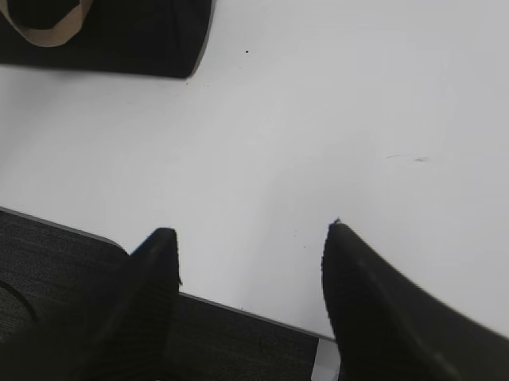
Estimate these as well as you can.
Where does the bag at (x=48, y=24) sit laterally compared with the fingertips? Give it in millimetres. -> 186 to the left
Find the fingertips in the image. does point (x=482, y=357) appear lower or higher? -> lower
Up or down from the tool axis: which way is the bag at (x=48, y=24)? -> up
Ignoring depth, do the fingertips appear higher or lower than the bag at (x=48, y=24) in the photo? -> lower
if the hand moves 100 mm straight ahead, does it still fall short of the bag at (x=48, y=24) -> yes
